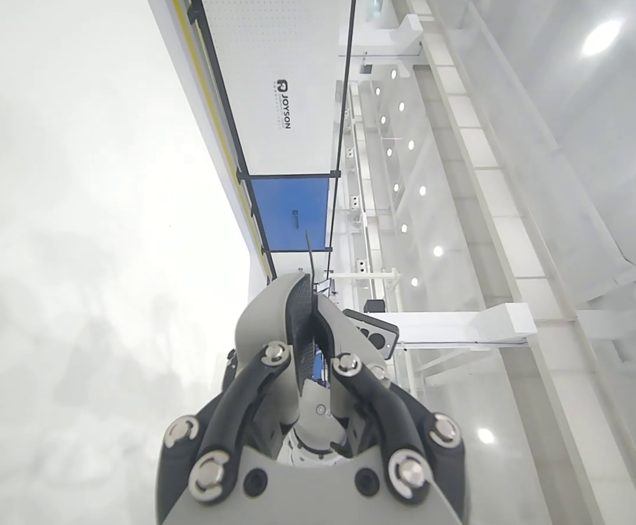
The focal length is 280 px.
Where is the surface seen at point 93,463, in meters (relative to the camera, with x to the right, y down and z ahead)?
(-0.199, 0.176, 0.205)

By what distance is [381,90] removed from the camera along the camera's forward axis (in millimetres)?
6974

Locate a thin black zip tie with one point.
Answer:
[313,268]

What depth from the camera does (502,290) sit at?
3.50 m

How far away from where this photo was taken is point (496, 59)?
4273 mm

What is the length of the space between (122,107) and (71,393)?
278mm

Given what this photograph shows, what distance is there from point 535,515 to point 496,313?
212.5cm

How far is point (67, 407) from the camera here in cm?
19.0

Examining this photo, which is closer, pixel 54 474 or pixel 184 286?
pixel 54 474

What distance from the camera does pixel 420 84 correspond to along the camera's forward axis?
584.9cm

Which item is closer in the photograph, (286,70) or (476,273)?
(286,70)

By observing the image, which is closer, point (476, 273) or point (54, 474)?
point (54, 474)

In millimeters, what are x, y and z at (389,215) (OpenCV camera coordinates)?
(1651, -1060, 6328)

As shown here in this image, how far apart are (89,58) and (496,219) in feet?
13.01

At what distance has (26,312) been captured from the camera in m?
0.17

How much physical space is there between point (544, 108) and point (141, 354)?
4.71 metres

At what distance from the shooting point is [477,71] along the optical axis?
15.212 feet

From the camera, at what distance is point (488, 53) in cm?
442.7
